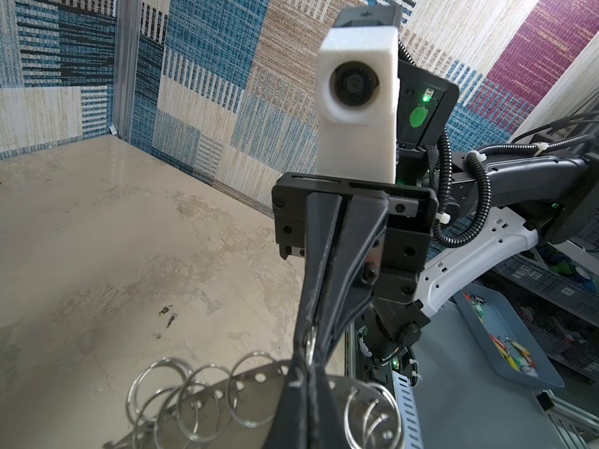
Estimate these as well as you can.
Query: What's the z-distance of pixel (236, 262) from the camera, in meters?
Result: 0.526
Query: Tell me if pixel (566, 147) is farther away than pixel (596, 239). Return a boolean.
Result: False
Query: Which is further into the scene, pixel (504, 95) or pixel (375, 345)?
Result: pixel (504, 95)
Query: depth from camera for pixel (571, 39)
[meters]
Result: 0.473
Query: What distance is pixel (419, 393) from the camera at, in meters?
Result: 0.478
